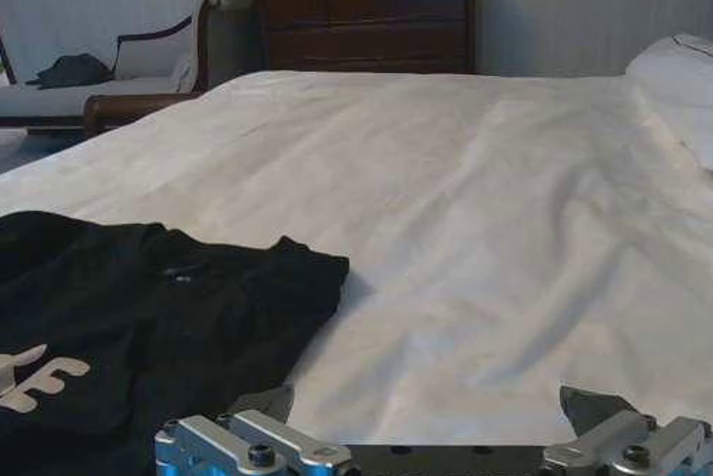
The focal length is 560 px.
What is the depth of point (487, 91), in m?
1.23
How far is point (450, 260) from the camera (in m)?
0.51
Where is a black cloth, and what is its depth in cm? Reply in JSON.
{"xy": [72, 70], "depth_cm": 340.3}
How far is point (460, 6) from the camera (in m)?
2.69
